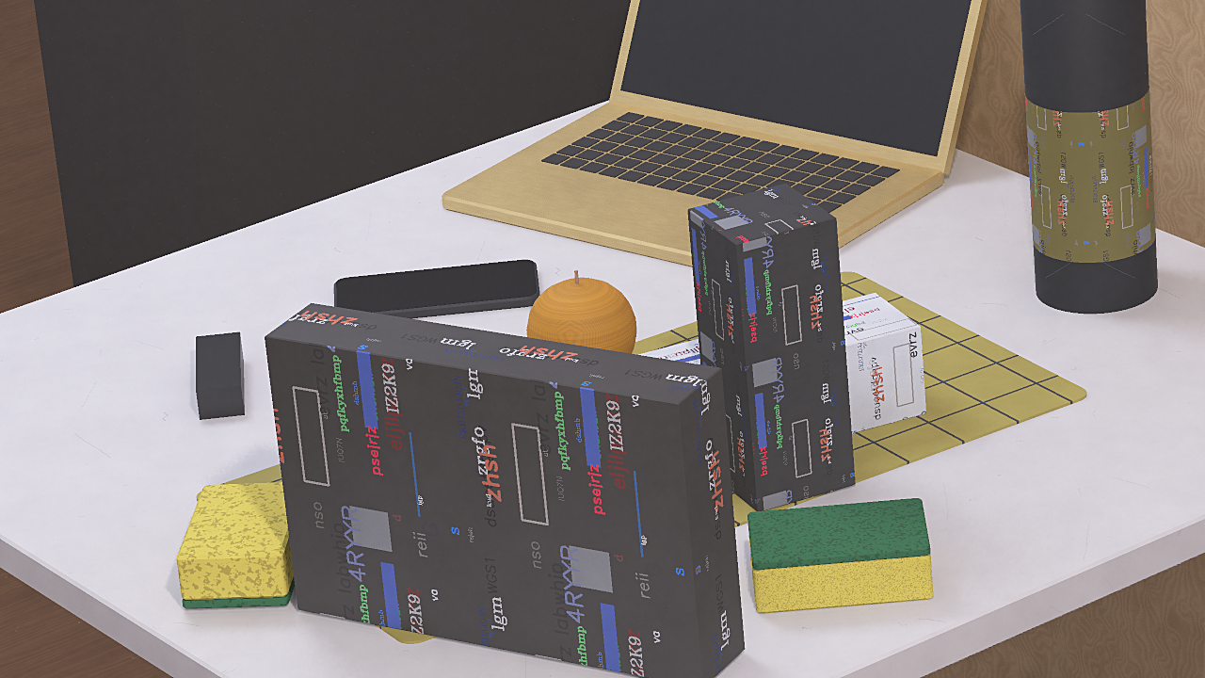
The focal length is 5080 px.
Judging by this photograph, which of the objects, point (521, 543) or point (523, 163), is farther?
point (523, 163)

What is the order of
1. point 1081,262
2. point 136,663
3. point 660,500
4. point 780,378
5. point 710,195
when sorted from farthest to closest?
point 136,663, point 710,195, point 1081,262, point 780,378, point 660,500

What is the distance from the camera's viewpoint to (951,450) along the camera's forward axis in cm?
344.3

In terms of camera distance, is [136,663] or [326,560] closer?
[326,560]

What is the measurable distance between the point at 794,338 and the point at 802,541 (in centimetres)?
15.8

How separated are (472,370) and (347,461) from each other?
12.9cm

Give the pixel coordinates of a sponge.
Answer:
(840, 556)

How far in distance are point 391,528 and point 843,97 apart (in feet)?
2.682

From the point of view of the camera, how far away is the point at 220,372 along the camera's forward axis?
3608 mm

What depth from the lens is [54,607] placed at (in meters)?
4.826

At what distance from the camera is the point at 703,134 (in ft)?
13.018

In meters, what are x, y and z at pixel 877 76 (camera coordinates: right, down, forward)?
(0.212, -0.202, 3.904)

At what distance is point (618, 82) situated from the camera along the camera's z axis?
13.287 ft

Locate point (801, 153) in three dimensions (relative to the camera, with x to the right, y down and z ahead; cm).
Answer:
(15.3, -14.3, 391.4)

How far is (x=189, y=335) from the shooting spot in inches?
146.79

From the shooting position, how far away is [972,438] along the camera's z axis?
11.331 feet

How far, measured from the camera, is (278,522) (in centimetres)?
333.8

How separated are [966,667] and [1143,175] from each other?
0.766 metres
